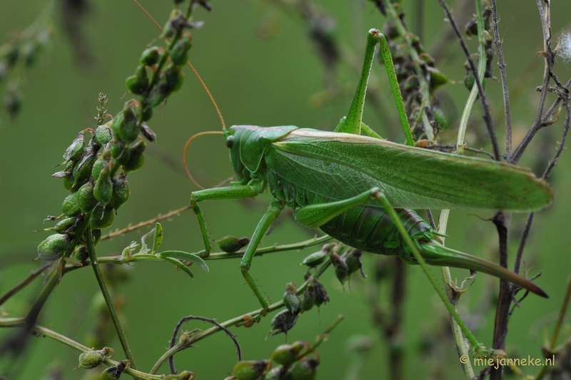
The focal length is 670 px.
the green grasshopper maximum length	55 mm
